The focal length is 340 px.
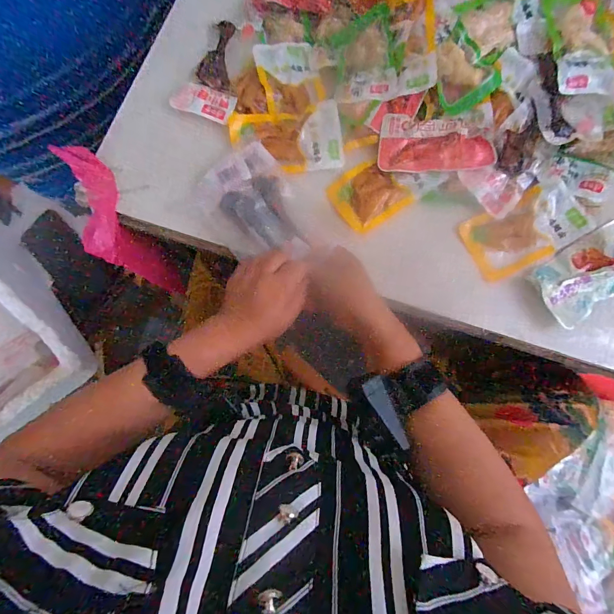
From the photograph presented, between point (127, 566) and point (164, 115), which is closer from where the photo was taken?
point (127, 566)

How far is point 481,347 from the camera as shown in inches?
16.22

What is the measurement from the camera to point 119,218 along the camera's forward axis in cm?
42.2

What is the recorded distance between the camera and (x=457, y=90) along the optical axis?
42.1 centimetres

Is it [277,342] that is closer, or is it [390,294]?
[277,342]

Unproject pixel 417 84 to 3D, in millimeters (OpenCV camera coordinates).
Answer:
(135, -272, 415)

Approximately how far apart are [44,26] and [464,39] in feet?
2.524

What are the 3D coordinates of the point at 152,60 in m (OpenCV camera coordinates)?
(-0.211, -0.335, 0.463)

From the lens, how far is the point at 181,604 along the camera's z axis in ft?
0.467

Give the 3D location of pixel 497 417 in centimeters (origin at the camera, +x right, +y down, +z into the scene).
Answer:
(24.0, 13.8, 42.7)

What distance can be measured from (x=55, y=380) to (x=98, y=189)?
274 mm

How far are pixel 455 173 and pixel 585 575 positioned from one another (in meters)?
0.766

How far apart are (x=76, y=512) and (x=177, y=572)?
0.217ft

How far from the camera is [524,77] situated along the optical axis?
42.5cm

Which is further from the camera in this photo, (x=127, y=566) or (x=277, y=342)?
(x=277, y=342)

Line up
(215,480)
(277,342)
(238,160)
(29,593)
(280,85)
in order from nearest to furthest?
1. (29,593)
2. (215,480)
3. (277,342)
4. (238,160)
5. (280,85)

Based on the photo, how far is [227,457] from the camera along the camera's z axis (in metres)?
0.213

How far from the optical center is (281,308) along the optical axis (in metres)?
0.340

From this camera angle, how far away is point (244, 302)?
33.7cm

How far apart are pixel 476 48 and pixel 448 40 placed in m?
0.038

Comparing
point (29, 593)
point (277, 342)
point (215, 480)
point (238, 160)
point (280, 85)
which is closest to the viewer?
point (29, 593)

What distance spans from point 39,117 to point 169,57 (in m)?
0.472

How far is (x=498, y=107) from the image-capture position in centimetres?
42.8
